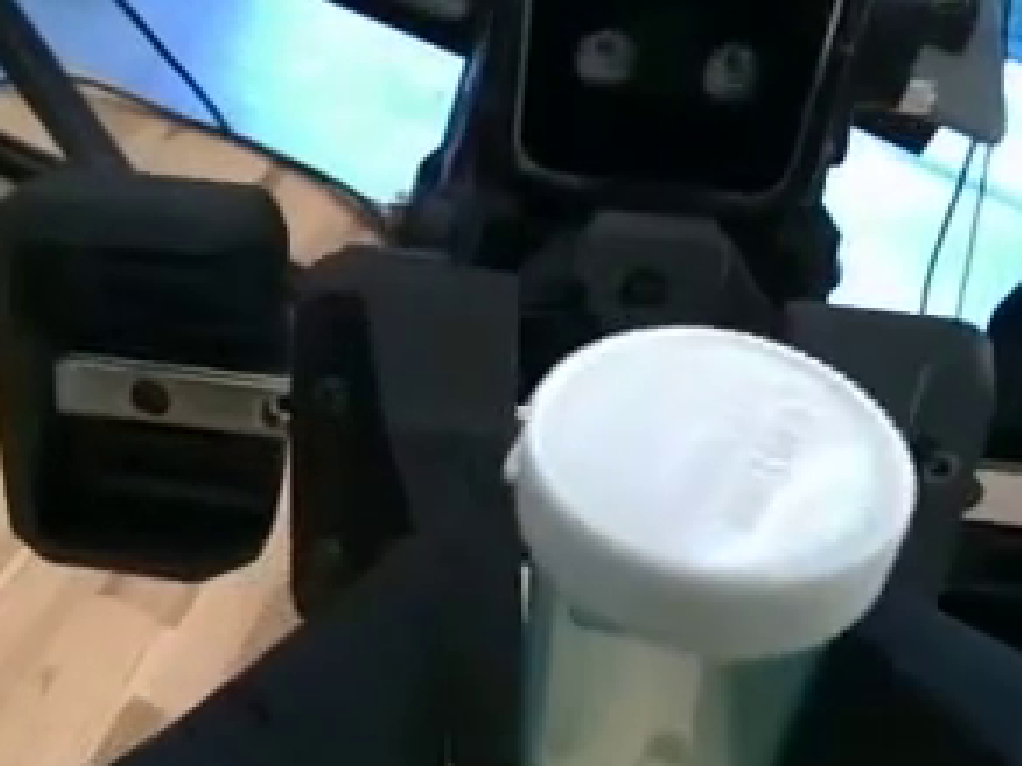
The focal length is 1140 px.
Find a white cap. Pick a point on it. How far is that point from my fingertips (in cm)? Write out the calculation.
Where the fingertips would meet: at (622, 578), depth: about 10.9 cm
White cap: at (712, 473), depth: about 7.4 cm
Forward = object depth - fingertip depth = 7.4 - 10.9 = -3.5 cm
Right of the fingertips: about 0.2 cm
Down from the fingertips: about -1.3 cm
Straight-line distance = sqrt(forward^2 + right^2 + down^2) = sqrt((-3.5)^2 + 0.2^2 + (-1.3)^2) = 3.7 cm
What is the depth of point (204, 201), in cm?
16.8
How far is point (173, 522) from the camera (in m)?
0.187
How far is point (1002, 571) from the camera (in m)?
0.177
